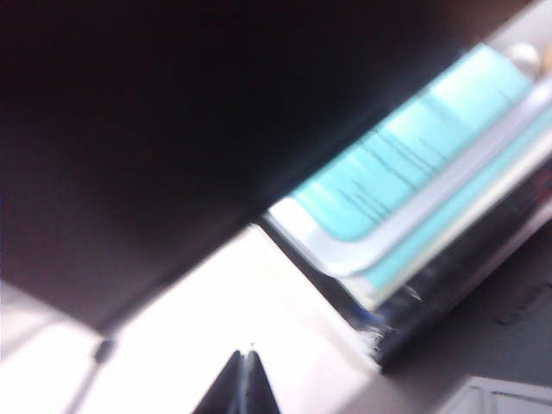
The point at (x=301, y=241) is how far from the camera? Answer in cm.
roughly 27.3 cm

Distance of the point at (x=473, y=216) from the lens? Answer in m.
roughly 0.322 m

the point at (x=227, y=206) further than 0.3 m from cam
no

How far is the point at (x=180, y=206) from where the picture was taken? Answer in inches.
roughly 5.5 in

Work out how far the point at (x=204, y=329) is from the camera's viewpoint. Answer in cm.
roughly 34.6 cm

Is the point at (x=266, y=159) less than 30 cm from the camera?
yes

